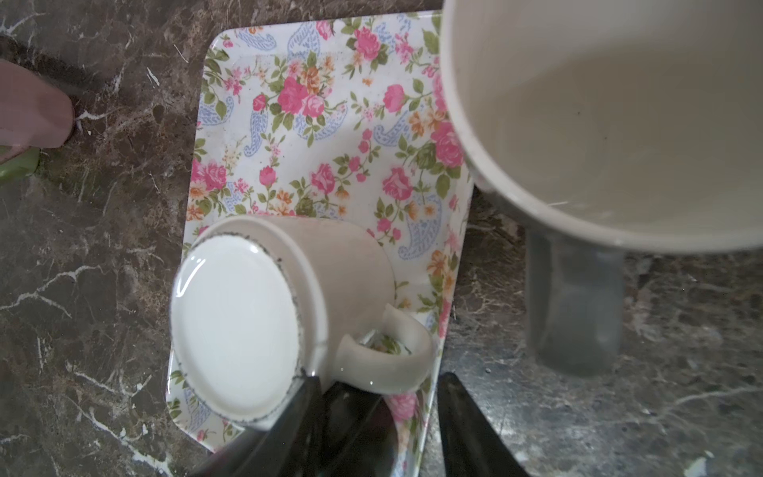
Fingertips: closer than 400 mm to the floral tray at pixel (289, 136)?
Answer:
Yep.
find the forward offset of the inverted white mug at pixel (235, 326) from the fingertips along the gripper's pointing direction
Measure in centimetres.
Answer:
That'd be 1.6 cm.
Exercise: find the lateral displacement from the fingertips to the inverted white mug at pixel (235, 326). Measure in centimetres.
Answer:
It comes to 5.5 cm left.
